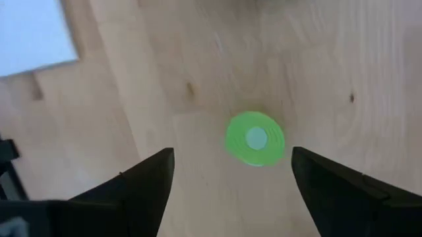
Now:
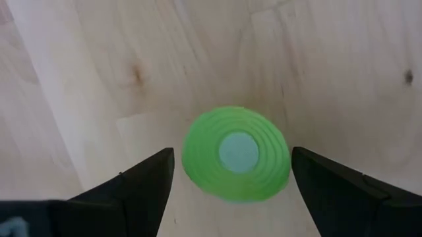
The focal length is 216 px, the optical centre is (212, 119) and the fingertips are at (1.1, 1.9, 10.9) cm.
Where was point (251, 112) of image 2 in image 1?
[264, 115]
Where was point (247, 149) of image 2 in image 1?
[261, 136]
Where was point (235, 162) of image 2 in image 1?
[254, 143]
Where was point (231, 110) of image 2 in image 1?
[253, 114]
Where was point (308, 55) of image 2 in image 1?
[298, 83]
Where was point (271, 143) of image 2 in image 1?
[275, 134]
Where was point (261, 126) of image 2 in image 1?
[269, 124]
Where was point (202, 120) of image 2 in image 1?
[236, 119]
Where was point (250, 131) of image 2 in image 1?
[263, 127]
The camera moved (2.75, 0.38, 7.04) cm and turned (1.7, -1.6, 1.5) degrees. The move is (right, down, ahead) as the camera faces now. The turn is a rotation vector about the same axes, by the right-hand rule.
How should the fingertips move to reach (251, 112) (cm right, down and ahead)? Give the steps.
Match in image 1: (264, 115)
Lens distortion: small
Without the rotation = (264, 115) rotated by (-1.7, 1.6, -1.5) degrees = (270, 120)
Shift in x = 270 − 251 = 19 px
Pixels from centre = 270 − 212 = 58 px
Depth = (focal length × move right − pixels from centre × move ahead) / shift = (216 × 2.75 − 58 × 7.04) / 19 = (594 − 408.32) / 19 = 185.68 / 19 = 9.8 cm
Right of the camera = (x − centre x) × depth / focal length = (251 − 212) × 9.8 / 216 = 1.8 cm
Down from the camera = (y − centre y) × depth / focal length = (112 − 119) × 9.8 / 216 = -0.3 cm
Offset = (right, down, depth) − fingertips = (1.8, -0.3, 9.8) − (1.1, 1.9, 10.9) = (0.7, -2.2, -1.1) cm
Between the fingers? no
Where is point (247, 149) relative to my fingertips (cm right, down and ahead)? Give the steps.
Match in image 1: (261, 136)
Lens distortion: small
Without the rotation = (261, 136) rotated by (-1.7, 1.6, -1.5) degrees = (268, 141)
Shift in x = 268 − 247 = 21 px
Pixels from centre = 268 − 212 = 56 px
Depth = (focal length × move right − pixels from centre × move ahead) / shift = (216 × 2.75 − 56 × 7.04) / 21 = (594 − 394.24) / 21 = 199.76 / 21 = 9.5 cm
Right of the camera = (x − centre x) × depth / focal length = (247 − 212) × 9.5 / 216 = 1.5 cm
Down from the camera = (y − centre y) × depth / focal length = (149 − 119) × 9.5 / 216 = 1.3 cm
Offset = (right, down, depth) − fingertips = (1.5, 1.3, 9.5) − (1.1, 1.9, 10.9) = (0.4, -0.6, -1.4) cm
Between the fingers? maybe
